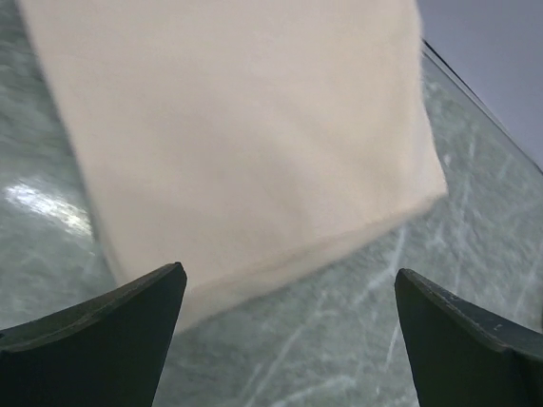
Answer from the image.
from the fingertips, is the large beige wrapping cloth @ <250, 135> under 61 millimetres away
no
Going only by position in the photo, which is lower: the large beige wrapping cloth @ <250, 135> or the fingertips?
the fingertips
